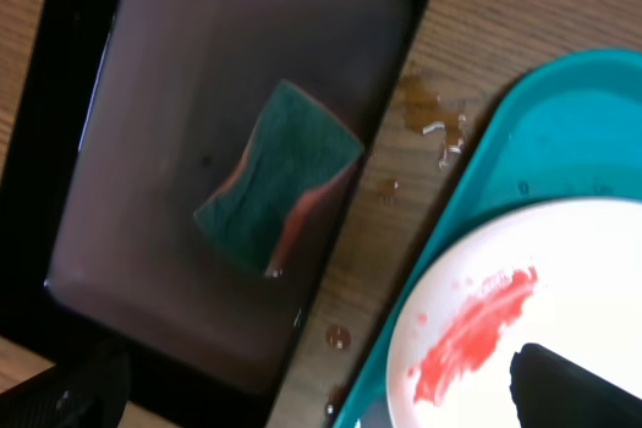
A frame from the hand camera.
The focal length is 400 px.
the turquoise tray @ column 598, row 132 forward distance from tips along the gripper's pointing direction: 4.9 inches
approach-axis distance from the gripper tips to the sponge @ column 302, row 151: 4.7 inches
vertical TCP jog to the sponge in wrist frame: up 0.7 inches
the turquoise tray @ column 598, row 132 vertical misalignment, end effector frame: up 1.0 inches
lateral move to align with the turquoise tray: right 5.4 inches
